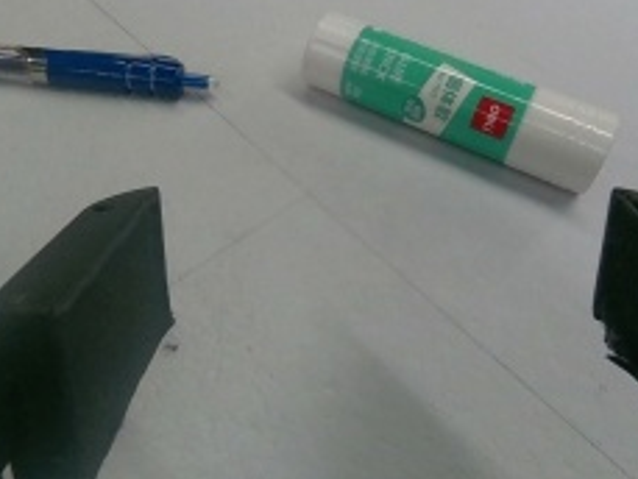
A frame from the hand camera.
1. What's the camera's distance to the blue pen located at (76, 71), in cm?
Around 19.6 centimeters.
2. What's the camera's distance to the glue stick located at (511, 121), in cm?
Around 17.7 centimeters.
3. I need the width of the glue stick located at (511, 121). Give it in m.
Around 0.023 meters.
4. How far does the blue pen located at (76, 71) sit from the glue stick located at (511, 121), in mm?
Around 137 millimeters.
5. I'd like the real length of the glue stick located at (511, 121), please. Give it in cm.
Around 9.5 centimeters.
